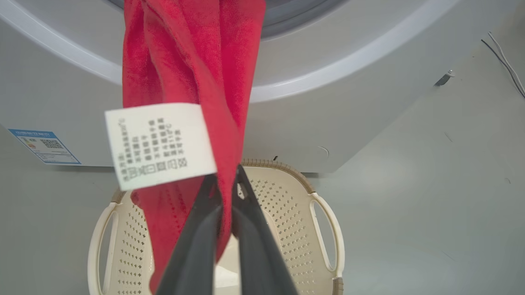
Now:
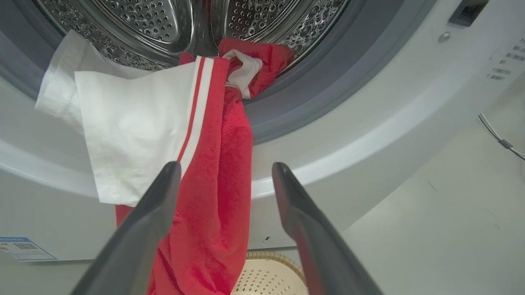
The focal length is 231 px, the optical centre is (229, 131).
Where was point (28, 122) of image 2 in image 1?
[57, 0]
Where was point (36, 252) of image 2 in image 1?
[61, 152]
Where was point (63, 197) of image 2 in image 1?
[87, 86]
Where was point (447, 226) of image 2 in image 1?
[445, 172]
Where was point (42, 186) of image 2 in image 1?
[68, 70]
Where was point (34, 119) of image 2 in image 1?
out of view
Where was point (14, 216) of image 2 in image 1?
[43, 106]
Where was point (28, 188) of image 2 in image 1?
[56, 72]
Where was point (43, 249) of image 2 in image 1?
[67, 149]
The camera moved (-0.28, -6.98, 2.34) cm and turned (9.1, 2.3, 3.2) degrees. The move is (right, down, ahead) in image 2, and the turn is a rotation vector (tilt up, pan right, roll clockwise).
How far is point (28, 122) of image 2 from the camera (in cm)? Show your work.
In image 1: (57, 0)
Lens distortion: too large to triangulate
Depth by eye ≈ 18.4 cm
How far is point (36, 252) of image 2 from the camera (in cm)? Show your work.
In image 1: (61, 152)
Lens distortion: too large to triangulate
Depth by eye ≈ 32.3 cm
